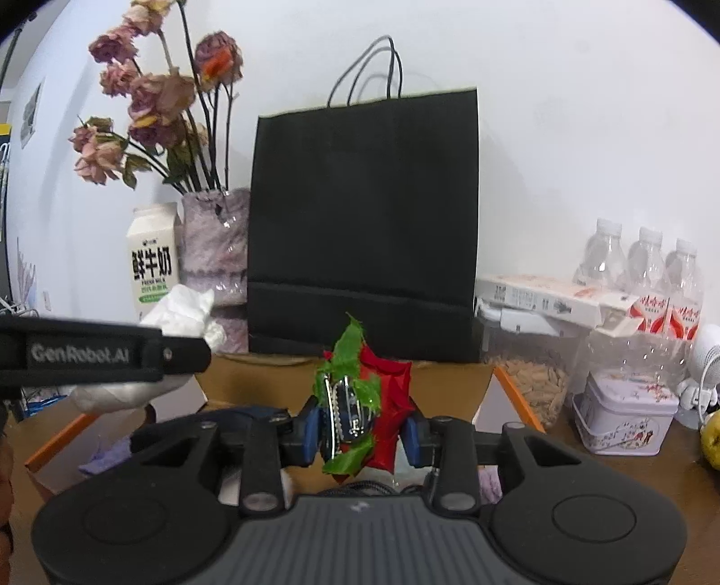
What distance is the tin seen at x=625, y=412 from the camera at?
23.3 cm.
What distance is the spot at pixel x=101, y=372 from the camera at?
7.5 cm.
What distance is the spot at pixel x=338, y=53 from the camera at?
35.7 cm.
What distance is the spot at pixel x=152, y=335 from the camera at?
9.7 cm.
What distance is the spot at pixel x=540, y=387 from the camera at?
29.2 cm.
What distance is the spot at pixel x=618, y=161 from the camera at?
27.9 cm.
